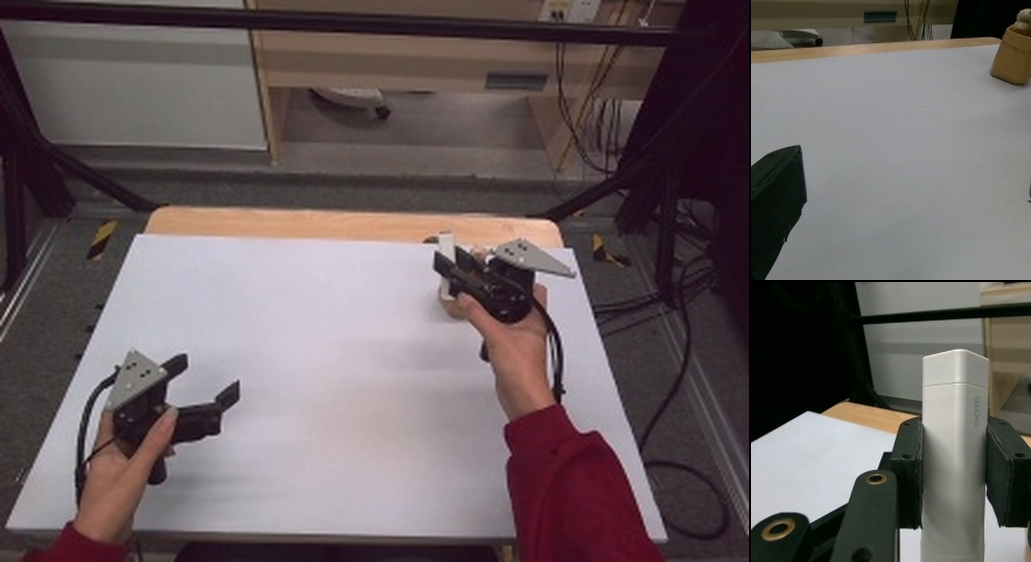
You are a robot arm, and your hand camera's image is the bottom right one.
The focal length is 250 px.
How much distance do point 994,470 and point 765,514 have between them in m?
0.37

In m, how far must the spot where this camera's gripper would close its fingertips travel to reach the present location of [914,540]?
0.20

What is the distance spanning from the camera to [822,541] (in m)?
0.07

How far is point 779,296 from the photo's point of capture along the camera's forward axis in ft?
3.82

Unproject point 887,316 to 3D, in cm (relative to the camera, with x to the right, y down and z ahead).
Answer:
(-1.1, -52.4, 127.2)

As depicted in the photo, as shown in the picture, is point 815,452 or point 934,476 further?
point 815,452

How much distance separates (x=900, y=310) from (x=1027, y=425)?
966 mm

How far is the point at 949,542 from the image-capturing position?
80 millimetres

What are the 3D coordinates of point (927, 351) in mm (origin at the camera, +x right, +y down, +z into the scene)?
(221, -421, 1496)

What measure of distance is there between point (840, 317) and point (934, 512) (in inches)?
57.14

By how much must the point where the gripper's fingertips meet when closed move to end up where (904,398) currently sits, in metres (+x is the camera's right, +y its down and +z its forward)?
(0.073, -0.175, 1.686)

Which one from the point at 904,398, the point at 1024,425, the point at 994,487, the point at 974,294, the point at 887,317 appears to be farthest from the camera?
the point at 904,398

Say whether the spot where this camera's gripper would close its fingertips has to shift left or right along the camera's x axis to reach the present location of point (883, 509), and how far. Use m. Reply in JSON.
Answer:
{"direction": "left", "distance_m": 0.028}

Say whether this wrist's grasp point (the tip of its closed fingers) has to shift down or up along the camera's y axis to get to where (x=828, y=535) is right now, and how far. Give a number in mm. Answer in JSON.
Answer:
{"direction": "down", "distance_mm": 23}

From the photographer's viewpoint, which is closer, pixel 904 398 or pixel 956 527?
pixel 956 527

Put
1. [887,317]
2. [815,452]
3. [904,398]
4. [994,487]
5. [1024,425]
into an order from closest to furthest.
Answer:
[994,487] < [815,452] < [887,317] < [1024,425] < [904,398]

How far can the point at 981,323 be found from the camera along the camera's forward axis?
1234 mm

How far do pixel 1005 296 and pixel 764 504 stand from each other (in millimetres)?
1102

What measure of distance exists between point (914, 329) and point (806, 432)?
1116 millimetres

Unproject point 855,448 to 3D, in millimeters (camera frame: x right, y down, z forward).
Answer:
(-60, 46, 459)

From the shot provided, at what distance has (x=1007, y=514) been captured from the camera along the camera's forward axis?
7.2cm

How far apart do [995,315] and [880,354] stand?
90.4 cm

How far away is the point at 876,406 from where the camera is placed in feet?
5.48

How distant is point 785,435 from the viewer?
56.5 cm

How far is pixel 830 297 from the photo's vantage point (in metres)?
1.33

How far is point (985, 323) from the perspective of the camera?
123.0cm

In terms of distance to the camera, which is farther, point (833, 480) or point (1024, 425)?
point (1024, 425)
